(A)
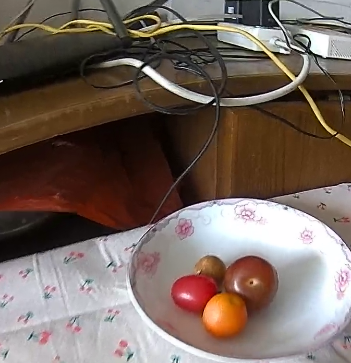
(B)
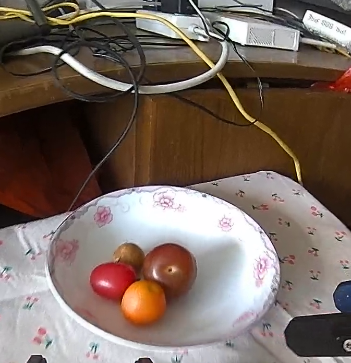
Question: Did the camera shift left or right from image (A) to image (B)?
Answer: Right.

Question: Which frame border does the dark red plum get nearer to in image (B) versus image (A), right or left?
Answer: Left.

